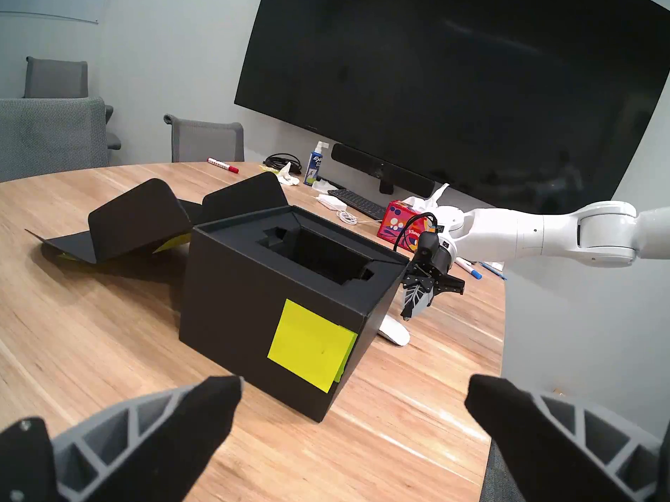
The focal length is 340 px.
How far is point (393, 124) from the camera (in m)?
1.361
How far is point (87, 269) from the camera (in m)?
0.467
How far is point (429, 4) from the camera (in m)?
1.168
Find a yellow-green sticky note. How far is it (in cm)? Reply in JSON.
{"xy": [312, 349], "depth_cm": 34.9}
